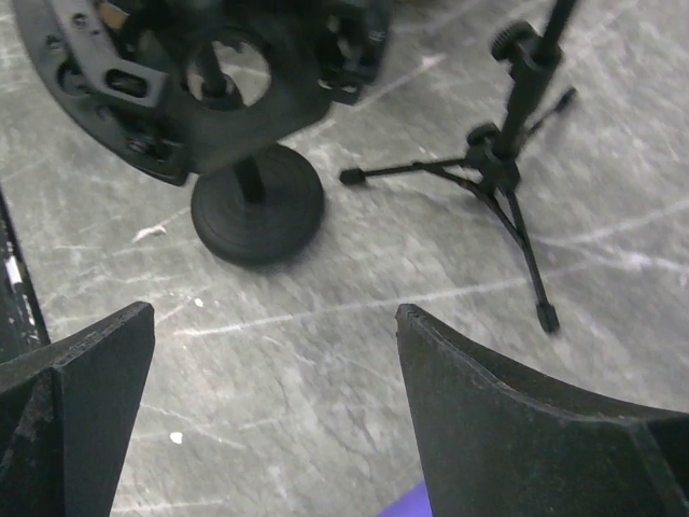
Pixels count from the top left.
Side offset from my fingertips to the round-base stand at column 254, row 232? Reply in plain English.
The side offset from the fingertips to the round-base stand at column 254, row 232 works out to 2.4 centimetres to the left.
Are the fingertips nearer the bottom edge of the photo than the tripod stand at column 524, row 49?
Yes.
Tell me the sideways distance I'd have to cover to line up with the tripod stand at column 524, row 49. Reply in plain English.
The arm's lateral step to align the jaws with the tripod stand at column 524, row 49 is 12.1 centimetres to the right.
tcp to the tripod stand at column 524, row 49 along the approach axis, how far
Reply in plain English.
Ignoring sideways offset, the tripod stand at column 524, row 49 is ahead of the fingertips along the gripper's axis by 14.5 centimetres.
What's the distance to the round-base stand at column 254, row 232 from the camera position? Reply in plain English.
The round-base stand at column 254, row 232 appears at a camera distance of 37.5 centimetres.
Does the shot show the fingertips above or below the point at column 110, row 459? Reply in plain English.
The fingertips appear above the point at column 110, row 459 in the shot.
